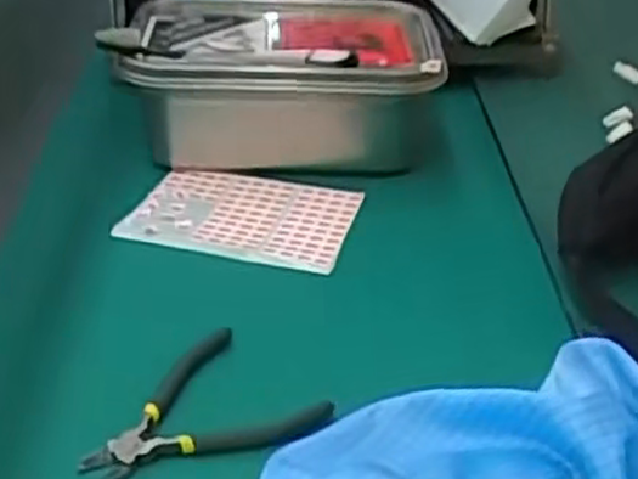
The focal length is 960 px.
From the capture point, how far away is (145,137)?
718 mm

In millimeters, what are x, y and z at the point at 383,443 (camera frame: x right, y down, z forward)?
(27, 85, 398)

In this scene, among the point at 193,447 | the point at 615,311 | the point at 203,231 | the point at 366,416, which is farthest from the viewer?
the point at 203,231

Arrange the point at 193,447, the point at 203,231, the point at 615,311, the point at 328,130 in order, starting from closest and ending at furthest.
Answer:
the point at 193,447, the point at 615,311, the point at 203,231, the point at 328,130

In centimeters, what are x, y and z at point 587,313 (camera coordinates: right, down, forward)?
(16.7, 4.6, 59.0)

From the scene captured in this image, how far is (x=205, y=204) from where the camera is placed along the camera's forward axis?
699mm

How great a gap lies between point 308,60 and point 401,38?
18.5cm

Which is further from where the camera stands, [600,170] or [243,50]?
[243,50]

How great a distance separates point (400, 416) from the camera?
401 mm

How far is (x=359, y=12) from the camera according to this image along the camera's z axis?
817mm

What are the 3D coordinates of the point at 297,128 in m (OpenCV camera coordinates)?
(-0.016, -0.083, 0.719)

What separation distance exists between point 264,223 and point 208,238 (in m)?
0.052

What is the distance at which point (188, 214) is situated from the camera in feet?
2.233

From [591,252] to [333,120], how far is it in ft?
0.765

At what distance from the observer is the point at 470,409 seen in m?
0.391

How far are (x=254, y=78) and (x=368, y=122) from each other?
0.303ft

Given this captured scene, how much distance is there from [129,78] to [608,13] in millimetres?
591

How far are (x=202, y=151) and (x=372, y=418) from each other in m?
0.367

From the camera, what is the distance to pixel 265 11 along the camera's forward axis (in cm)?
82.6

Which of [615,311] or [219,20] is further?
[219,20]

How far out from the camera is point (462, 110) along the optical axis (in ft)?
2.823

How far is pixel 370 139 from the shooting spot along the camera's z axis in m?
0.727

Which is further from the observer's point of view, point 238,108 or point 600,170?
point 238,108
